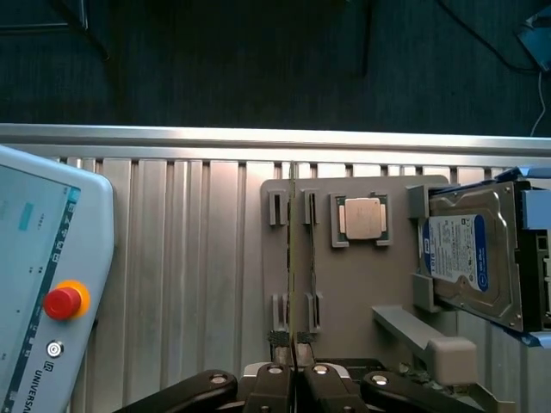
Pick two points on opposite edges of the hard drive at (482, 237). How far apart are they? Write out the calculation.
Actual span ≈ 10.2 cm
Edge pixels: (481, 184), (486, 318)
Apparent span = √((486 − 481)² + (318 − 184)²) = 134 px
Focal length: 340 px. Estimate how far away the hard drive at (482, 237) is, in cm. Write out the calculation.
Distance = focal length × actual span ÷ apparent span = 340 × 10.2 ÷ 134 = 25.9 cm
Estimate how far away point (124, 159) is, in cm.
37.5
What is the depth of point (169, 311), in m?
0.37
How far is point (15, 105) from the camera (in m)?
1.20
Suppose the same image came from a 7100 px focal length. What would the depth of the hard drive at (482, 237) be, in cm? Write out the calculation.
Distance = focal length × actual span ÷ apparent span = 7100 × 10.2 ÷ 134 = 540.4 cm
